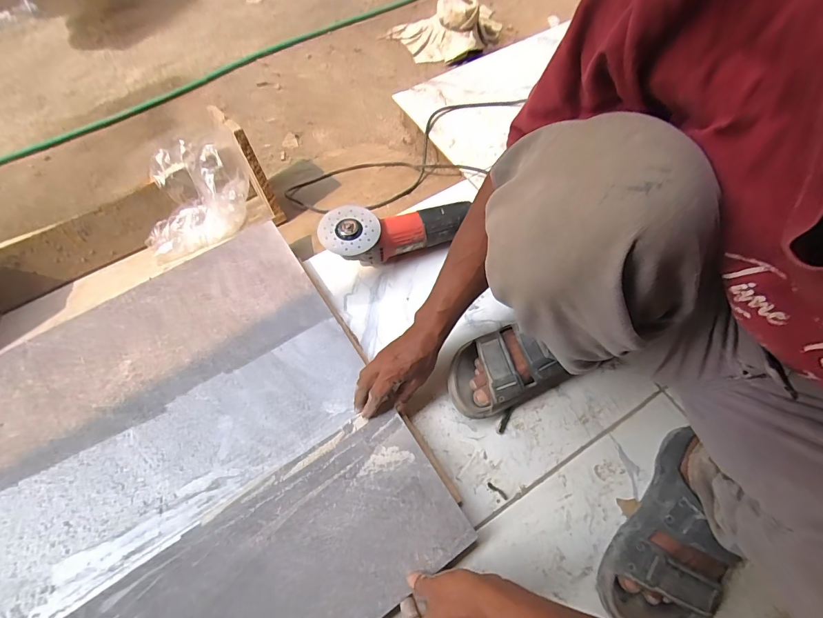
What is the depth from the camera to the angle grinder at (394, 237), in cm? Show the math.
Opposite edges: (317, 235), (458, 230)
Physical span across the view ≈ 24.3 cm
Span in the image = sqrt((458 - 317)^2 + (235 - 230)^2) = 141 px
Focal length ≈ 380 px
Distance = focal length * physical span / span in the image = 380 * 24.3 / 141 = 65.5 cm
